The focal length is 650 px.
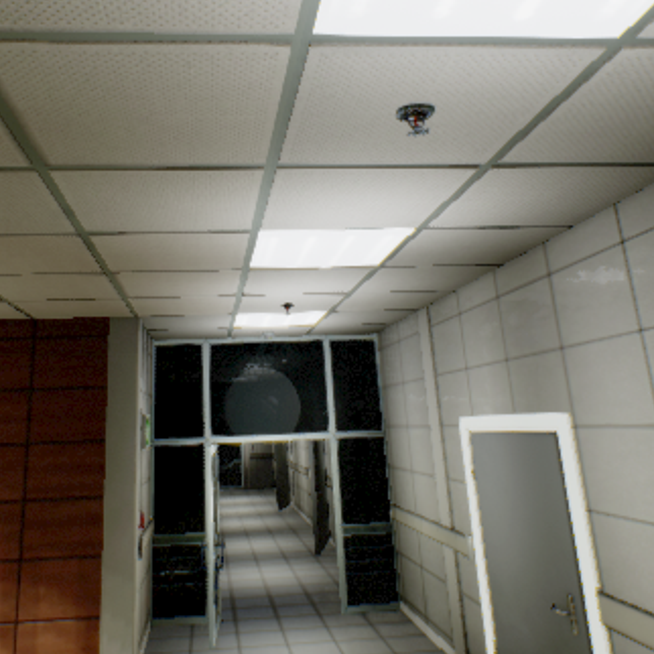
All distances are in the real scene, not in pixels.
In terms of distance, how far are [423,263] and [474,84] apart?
2.73m

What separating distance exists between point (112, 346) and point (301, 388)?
2981 millimetres

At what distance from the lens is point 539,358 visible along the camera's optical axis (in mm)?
4788

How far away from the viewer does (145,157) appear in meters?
2.59

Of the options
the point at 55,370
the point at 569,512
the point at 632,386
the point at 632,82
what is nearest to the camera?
the point at 632,82

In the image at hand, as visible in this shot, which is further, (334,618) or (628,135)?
(334,618)

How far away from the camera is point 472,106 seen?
7.80ft

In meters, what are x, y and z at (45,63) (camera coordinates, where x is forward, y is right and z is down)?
(1.83, -0.87, -0.81)

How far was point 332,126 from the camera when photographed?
96.4 inches

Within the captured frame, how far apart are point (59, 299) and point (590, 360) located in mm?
4117

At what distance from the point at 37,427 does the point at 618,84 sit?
18.9 feet

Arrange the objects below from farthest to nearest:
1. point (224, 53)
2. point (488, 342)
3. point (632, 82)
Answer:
1. point (488, 342)
2. point (632, 82)
3. point (224, 53)

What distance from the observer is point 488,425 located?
5.65m

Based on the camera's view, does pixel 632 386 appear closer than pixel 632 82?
No

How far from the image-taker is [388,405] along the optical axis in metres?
8.62

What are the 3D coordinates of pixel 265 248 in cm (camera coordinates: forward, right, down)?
(420, -41, -53)

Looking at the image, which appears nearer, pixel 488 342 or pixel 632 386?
pixel 632 386

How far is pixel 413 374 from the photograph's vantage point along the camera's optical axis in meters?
7.56

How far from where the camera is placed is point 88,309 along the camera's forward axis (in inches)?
236

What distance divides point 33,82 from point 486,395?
4582 millimetres

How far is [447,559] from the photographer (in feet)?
22.3

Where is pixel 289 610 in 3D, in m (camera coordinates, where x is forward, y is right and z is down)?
(8.60, -0.52, 3.38)

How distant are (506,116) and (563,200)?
1.26 m
